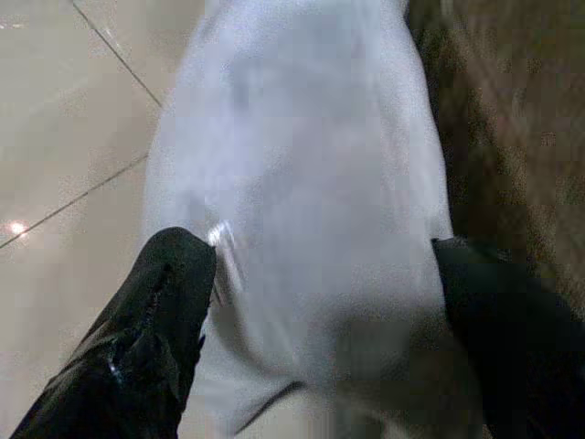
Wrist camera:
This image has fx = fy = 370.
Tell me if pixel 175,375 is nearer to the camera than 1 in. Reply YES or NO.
NO.

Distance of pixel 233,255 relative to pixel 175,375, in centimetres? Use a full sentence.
The 3D distance between pixel 175,375 and pixel 233,255 comes to 3.9 cm.

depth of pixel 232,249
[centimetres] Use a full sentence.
Pixel 232,249 has a depth from the camera of 10.3 cm.

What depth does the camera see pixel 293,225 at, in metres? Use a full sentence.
The distance from the camera to pixel 293,225 is 0.098 m.

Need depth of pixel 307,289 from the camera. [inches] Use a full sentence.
Pixel 307,289 lies at roughly 3.7 in from the camera.

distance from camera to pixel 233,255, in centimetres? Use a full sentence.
Pixel 233,255 is at a depth of 10.3 cm.

